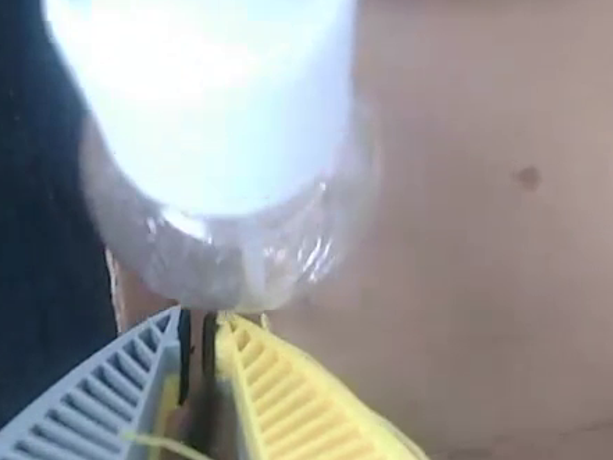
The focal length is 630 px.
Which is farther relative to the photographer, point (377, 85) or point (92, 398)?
point (377, 85)

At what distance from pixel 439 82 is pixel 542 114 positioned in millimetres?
29

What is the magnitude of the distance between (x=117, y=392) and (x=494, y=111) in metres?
0.13

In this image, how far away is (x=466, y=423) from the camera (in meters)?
0.17

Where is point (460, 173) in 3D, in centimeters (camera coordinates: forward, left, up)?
(17.6, -4.2, 1.5)

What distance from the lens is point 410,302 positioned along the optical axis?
0.562 ft

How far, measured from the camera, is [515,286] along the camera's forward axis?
174mm

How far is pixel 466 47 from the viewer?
179 mm

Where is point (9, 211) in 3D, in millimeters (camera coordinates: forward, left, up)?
(163, 79, 5)

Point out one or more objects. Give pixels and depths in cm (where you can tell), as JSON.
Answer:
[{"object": "box floor", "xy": [519, 188], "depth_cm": 17.7}, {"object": "topped bottle", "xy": [221, 223]}]

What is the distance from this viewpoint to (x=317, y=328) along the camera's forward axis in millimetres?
168

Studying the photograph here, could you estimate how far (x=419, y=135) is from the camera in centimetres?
17.6

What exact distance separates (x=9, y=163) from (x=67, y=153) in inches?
0.62

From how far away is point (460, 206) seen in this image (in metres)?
0.17

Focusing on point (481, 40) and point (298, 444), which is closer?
point (298, 444)

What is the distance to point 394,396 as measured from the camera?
0.17 metres

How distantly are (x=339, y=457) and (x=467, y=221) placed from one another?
0.10 metres
